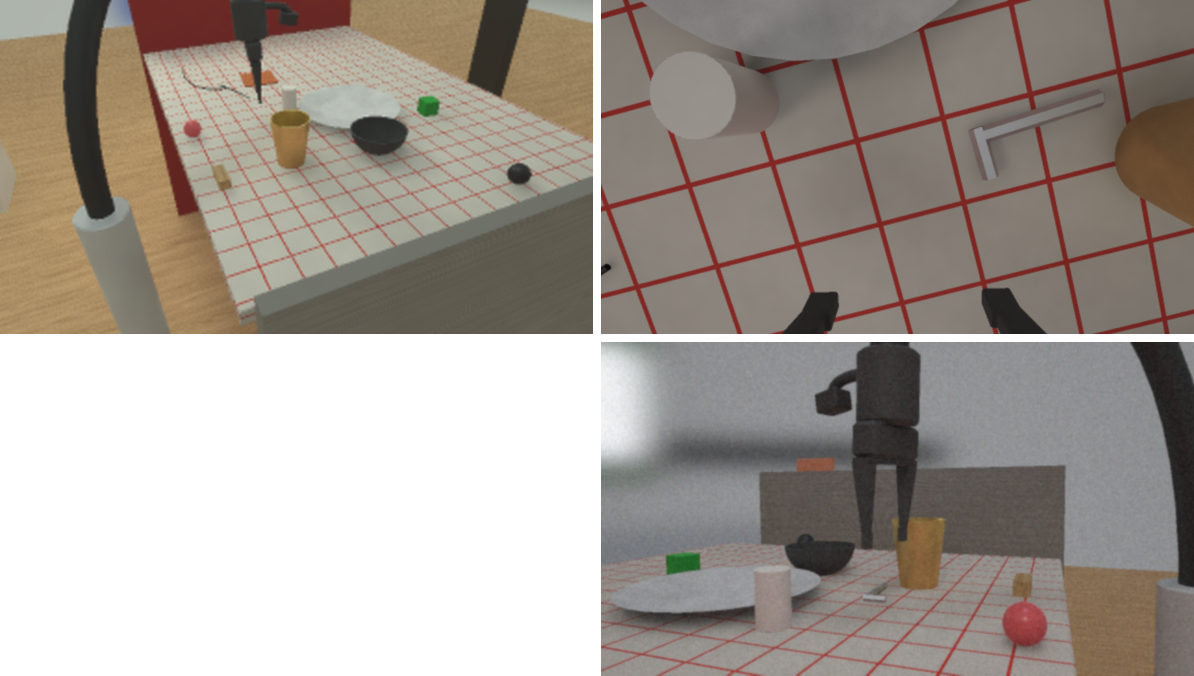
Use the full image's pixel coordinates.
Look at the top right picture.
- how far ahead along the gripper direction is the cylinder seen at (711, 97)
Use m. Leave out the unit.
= 0.022
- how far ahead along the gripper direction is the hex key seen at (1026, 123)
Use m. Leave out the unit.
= 0.077
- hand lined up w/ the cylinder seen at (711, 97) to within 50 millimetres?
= No
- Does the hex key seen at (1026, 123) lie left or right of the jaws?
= right
